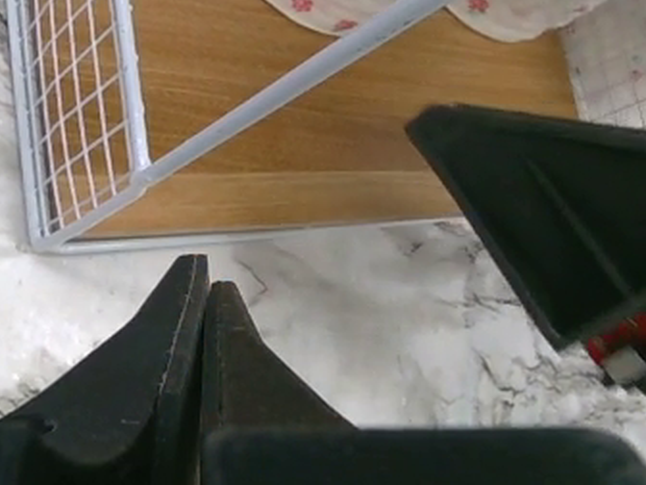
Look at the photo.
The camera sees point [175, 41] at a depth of 26.7 cm.
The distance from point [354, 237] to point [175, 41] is 11.0 cm.
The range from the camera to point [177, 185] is 25.6 cm.
